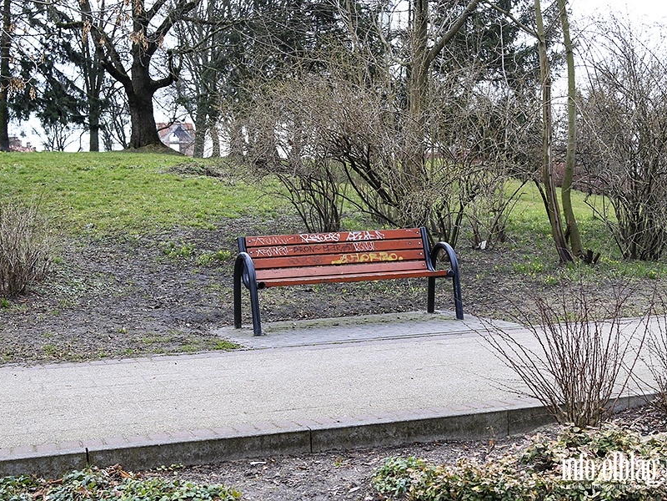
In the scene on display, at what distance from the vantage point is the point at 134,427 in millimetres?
4557

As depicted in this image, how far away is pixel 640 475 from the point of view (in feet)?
11.4

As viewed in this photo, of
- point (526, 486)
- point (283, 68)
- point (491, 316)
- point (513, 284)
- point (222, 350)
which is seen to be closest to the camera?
point (526, 486)

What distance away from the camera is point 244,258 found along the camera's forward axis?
27.2 ft

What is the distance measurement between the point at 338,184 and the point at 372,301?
10.1 feet

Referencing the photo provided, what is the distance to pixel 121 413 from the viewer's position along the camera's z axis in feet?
16.0

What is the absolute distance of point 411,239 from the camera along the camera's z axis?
9.58m

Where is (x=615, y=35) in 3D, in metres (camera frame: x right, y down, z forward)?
(4.39, -3.34, 12.66)

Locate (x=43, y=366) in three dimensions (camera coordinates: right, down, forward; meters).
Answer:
(-2.32, 0.93, 6.41)

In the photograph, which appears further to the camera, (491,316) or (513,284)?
(513,284)

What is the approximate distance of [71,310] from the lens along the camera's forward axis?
898cm

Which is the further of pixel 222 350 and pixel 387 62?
pixel 387 62

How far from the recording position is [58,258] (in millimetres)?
11286

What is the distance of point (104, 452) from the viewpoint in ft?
13.2

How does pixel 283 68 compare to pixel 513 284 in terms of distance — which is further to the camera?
pixel 283 68

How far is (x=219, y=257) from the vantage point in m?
12.2

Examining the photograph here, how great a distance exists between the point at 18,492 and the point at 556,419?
2.86m

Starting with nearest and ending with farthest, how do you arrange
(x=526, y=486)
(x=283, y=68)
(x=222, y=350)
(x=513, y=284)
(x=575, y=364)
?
(x=526, y=486) → (x=575, y=364) → (x=222, y=350) → (x=513, y=284) → (x=283, y=68)

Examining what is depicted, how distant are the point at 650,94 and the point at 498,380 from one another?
27.0 ft

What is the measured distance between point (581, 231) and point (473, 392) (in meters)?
11.9

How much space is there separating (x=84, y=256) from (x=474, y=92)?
6221mm

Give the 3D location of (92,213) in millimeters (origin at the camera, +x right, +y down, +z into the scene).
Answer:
(-4436, -684, 14806)

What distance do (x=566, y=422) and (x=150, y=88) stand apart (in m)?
24.3
